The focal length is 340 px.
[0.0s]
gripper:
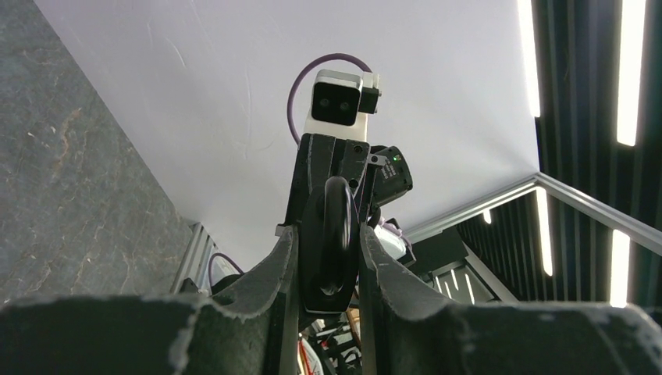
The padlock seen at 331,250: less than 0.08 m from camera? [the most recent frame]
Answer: no
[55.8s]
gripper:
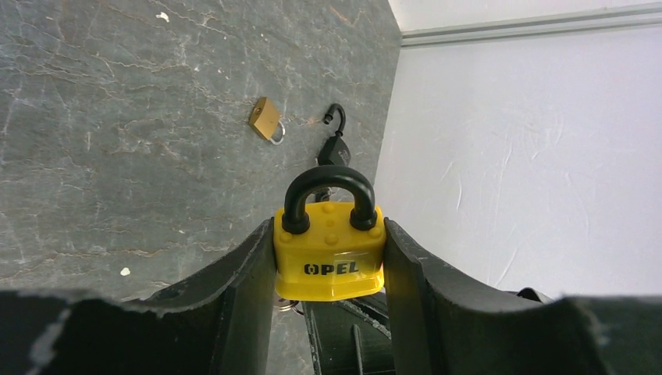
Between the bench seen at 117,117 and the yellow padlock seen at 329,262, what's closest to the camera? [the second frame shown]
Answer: the yellow padlock
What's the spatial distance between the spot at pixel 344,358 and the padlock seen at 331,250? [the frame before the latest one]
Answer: 4.307 m
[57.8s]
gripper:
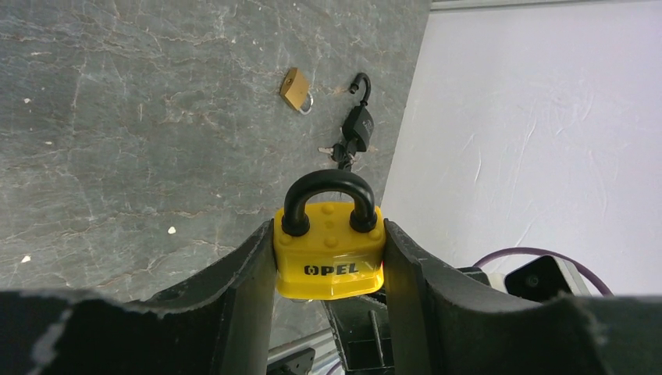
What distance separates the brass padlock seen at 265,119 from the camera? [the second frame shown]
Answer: 0.367 m
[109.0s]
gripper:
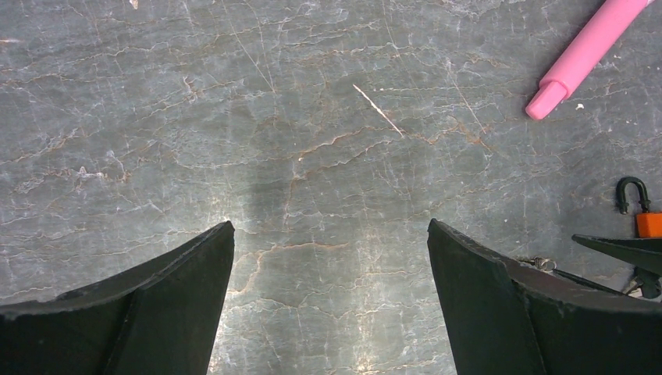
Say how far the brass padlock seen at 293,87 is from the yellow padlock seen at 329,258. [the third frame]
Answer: 0.285 m
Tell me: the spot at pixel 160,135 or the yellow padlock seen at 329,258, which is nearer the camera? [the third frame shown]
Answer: the yellow padlock seen at 329,258
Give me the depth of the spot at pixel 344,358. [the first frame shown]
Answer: 3.942 m
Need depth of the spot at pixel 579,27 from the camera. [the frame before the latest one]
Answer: 0.632 m
